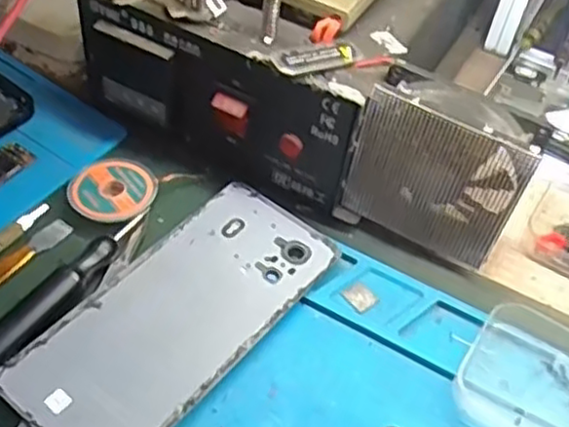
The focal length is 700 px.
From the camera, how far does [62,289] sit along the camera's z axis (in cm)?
32.2

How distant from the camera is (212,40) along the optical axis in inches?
13.03

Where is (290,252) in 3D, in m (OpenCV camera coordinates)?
(0.003, 0.020, 0.352)

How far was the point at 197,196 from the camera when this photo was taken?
382 mm

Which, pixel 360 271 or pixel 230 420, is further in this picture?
pixel 360 271

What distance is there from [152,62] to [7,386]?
16.9 centimetres

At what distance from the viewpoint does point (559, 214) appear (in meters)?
0.40

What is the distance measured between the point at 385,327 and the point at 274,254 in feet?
0.21

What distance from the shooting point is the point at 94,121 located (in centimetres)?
39.8

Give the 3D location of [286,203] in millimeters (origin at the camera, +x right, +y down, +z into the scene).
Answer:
(1, -6, 382)

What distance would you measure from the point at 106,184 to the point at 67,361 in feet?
0.33

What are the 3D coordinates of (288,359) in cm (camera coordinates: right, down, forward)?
(0.2, 6.6, 32.1)

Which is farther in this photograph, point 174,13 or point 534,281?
point 534,281

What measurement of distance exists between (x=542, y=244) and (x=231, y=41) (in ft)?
0.65

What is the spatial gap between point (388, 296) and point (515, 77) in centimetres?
21.0

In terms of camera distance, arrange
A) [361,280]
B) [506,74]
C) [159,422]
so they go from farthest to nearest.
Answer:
[506,74] > [361,280] > [159,422]

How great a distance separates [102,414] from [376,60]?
7.90 inches

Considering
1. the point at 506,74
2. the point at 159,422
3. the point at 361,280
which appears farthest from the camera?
the point at 506,74

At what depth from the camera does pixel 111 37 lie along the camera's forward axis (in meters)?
0.36

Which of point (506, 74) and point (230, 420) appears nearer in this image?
point (230, 420)

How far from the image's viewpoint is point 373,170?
35.0 centimetres

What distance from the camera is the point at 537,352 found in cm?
33.1

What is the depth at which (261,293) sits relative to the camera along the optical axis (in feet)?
1.09
